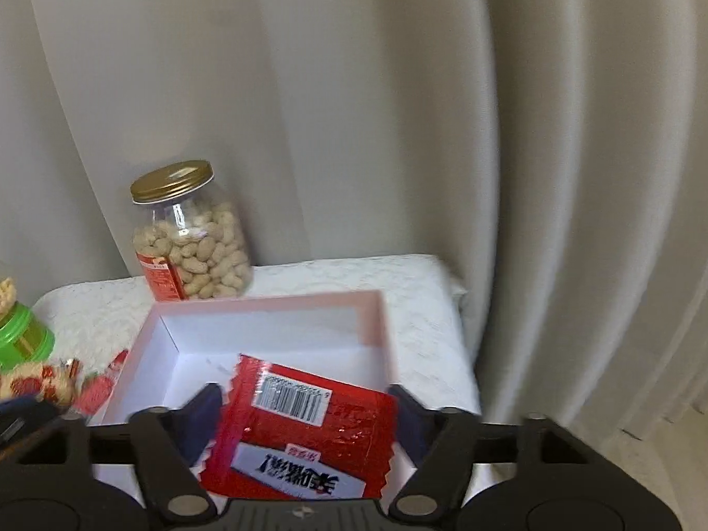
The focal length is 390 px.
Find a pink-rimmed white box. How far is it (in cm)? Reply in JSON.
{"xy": [266, 306], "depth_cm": 31.5}
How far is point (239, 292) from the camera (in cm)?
41.9
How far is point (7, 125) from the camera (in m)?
0.33
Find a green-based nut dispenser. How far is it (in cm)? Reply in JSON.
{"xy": [5, 323], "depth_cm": 35.0}
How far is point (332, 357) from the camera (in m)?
0.34
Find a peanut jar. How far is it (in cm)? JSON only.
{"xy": [189, 238], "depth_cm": 36.3}
